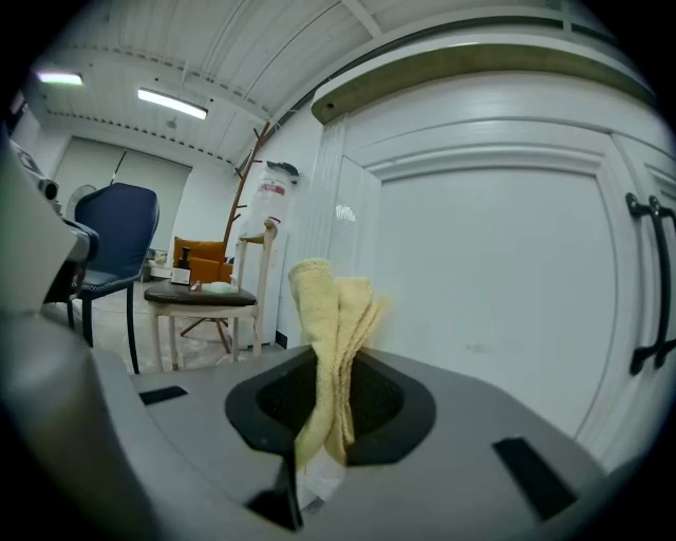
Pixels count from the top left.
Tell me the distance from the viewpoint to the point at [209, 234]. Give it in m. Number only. 2.936
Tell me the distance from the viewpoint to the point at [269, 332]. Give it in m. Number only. 1.037
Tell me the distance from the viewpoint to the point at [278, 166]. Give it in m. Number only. 1.073
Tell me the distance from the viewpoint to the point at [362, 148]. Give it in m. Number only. 0.152
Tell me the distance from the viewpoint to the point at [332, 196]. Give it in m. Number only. 0.170
